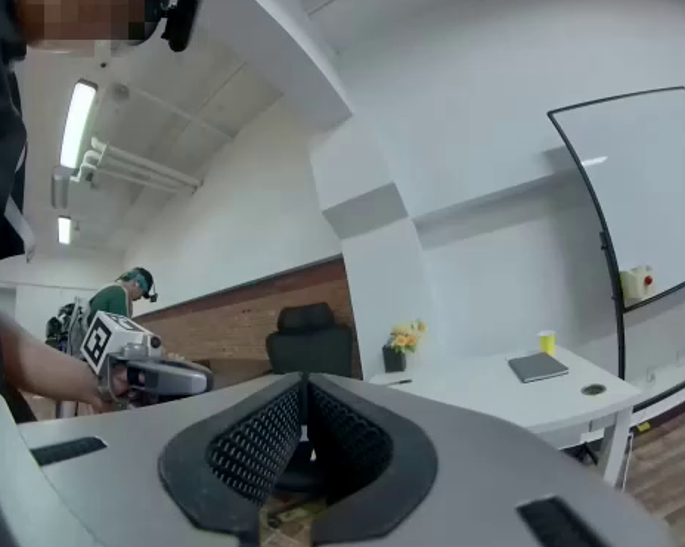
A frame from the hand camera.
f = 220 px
What distance separates the surface at column 180, row 238 from the camera (centimeters)?
Answer: 224.9 cm
Where along the depth axis is the surface at column 437, row 187, counting from the camera (centimeters)?
Answer: 107.0 cm
depth from camera for the surface at column 324, row 139
Give it in centimeters.
Answer: 118.0 cm
